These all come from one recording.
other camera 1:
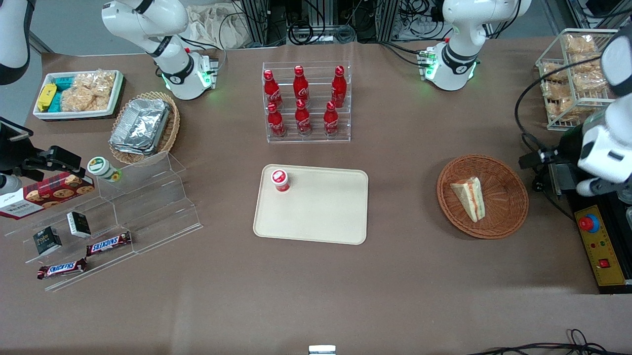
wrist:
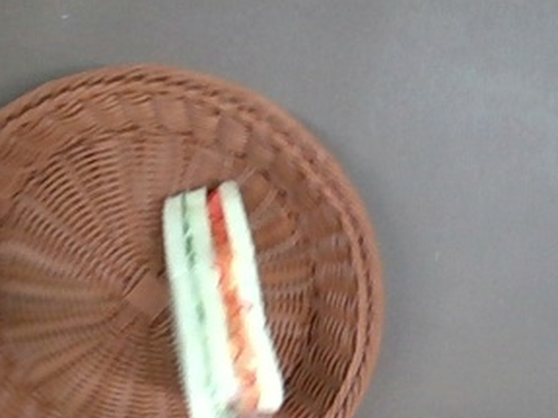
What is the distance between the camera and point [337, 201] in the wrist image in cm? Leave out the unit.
45.3
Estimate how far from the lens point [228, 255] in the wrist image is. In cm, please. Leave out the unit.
43.8
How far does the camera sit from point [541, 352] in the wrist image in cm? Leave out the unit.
52.9
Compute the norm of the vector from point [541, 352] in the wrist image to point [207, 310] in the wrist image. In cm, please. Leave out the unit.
25.4
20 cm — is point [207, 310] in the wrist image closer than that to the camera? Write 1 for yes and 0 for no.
0
